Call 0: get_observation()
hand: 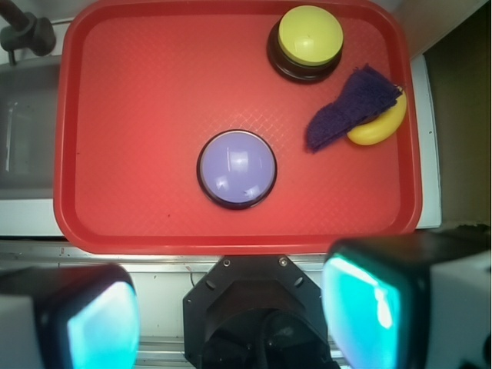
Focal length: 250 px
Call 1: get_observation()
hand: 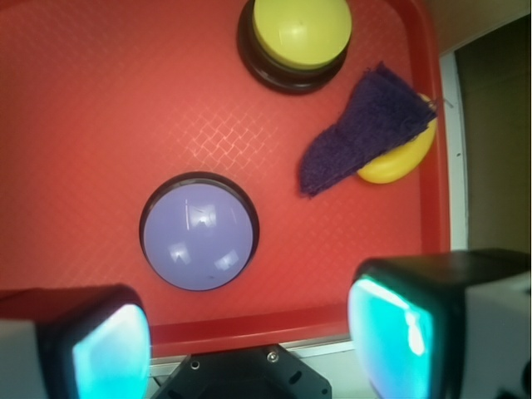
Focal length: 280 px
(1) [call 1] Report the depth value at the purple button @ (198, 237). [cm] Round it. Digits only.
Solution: 18
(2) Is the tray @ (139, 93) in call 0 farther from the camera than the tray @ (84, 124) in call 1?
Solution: Yes.
